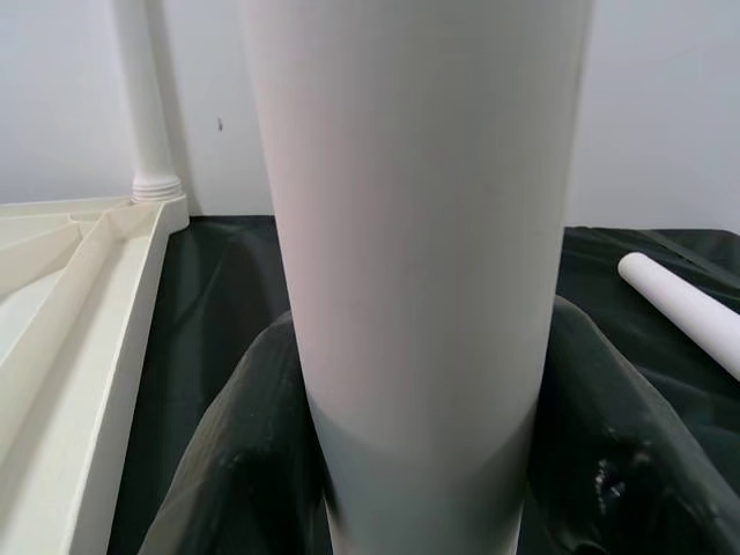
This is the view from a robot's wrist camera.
Prompt: Which is the closer of the two, point (x=98, y=434) or point (x=105, y=334)?
Response: Point (x=98, y=434), I think.

Prompt: How far from the camera would you say point (x=120, y=482) is?
Response: Roughly 19 cm.

Prompt: Looking at this photo, what's the depth of point (x=582, y=325)?
Response: It's roughly 7 cm from the lens.

Prompt: Can you see whether point (x=125, y=165) or point (x=683, y=353) is farther from the camera?
Response: I think point (x=125, y=165).

